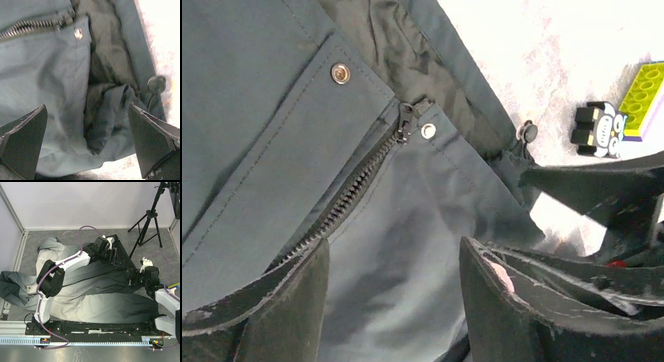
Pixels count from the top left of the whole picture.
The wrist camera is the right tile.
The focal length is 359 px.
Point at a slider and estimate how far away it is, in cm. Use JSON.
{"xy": [403, 126], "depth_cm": 23.4}
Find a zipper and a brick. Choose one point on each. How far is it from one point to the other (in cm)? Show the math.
Zipper: pixel (349, 195), depth: about 21.7 cm
Brick: pixel (646, 87), depth: about 39.2 cm
Offset across the image: about 32.8 cm
Depth offset = 39.2 - 21.7 = 17.5 cm
Total distance = sqrt(offset across the image^2 + depth offset^2) = sqrt(32.8^2 + 17.5^2) = 37.2 cm
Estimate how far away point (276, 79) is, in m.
0.188
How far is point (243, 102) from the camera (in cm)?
17.9
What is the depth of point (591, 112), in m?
0.345
